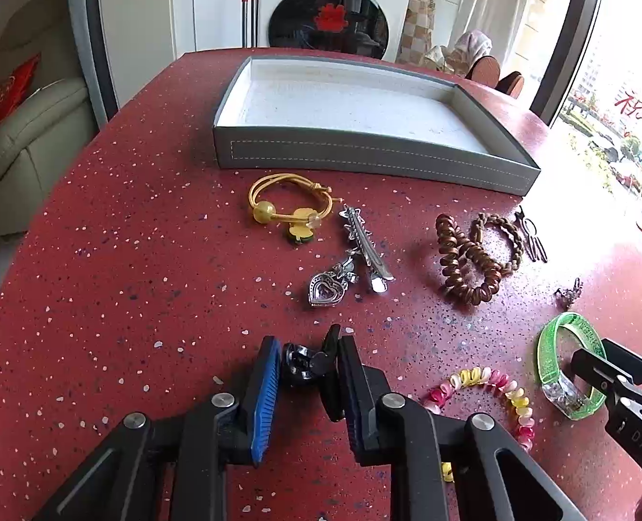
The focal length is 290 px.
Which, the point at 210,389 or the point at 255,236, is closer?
the point at 210,389

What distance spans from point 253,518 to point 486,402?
12.6 cm

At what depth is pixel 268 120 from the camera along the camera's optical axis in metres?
0.25

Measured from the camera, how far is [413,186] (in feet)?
0.72

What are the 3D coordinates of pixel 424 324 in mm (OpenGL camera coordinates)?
(56, -34, -149)

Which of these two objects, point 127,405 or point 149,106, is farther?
point 149,106

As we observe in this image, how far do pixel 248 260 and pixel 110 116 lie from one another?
115.0 cm

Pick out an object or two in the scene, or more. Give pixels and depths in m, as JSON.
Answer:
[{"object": "grey tray", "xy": [368, 154], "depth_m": 0.206}, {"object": "red desk", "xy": [116, 277], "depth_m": 0.144}]

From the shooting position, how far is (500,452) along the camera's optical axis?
53 mm

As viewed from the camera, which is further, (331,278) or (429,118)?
(429,118)

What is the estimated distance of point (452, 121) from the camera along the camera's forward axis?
311 millimetres

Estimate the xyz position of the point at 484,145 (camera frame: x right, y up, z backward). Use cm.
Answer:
(19.1, 13.4, -28.6)

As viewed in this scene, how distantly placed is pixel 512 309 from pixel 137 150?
331 millimetres

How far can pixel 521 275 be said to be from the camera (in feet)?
0.59

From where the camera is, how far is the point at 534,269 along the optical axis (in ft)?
0.61

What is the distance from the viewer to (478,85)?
0.49 metres

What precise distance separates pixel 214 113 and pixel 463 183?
0.25m

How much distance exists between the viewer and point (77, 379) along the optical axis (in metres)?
0.11
